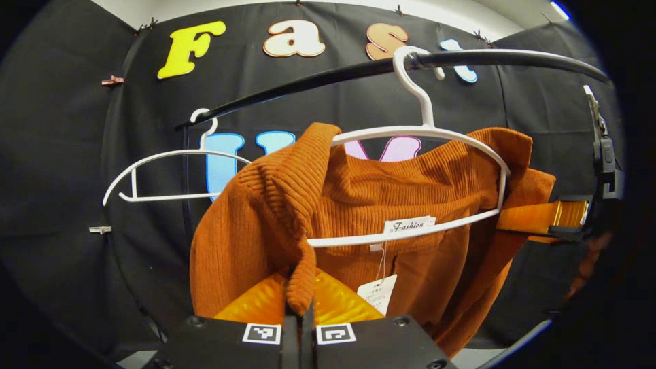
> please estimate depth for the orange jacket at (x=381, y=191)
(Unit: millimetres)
Roughly 201 millimetres.
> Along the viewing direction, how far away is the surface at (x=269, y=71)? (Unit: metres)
Roughly 0.667 metres.
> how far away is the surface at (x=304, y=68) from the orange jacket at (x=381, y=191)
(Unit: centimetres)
Roughly 69.1 centimetres.
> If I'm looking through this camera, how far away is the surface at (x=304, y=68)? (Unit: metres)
Roughly 0.681 metres.
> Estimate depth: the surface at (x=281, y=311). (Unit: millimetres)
Roughly 87 millimetres.
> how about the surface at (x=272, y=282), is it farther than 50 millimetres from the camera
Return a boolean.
True
